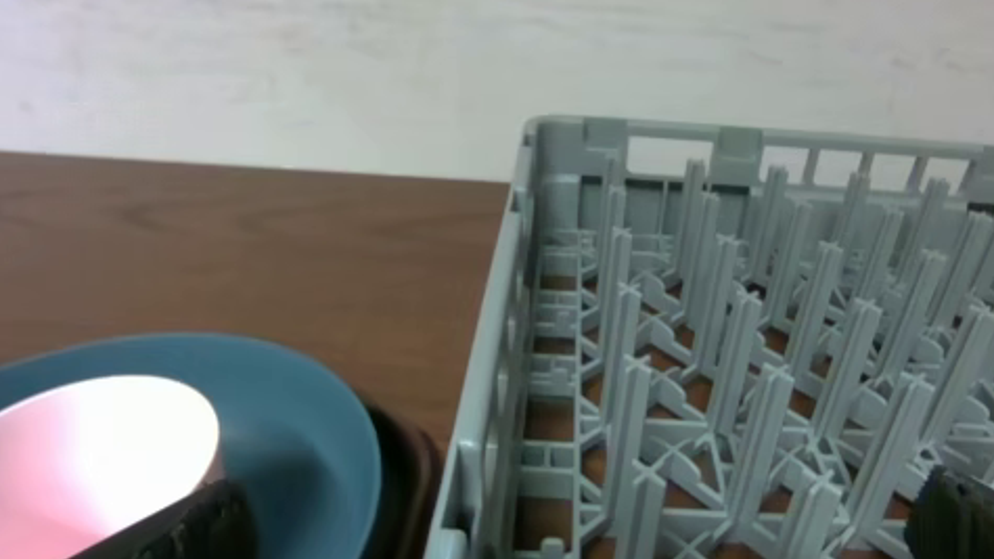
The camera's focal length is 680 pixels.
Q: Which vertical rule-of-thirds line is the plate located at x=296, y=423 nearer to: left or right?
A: Left.
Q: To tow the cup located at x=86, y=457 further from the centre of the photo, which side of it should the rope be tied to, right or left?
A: Left.
